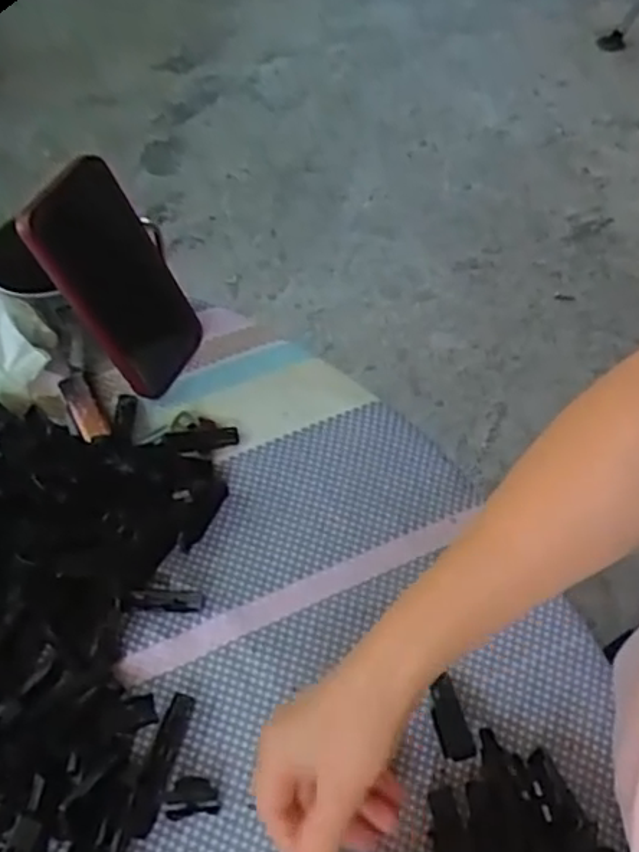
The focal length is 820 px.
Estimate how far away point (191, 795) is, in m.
0.436
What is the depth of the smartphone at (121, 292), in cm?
55.7
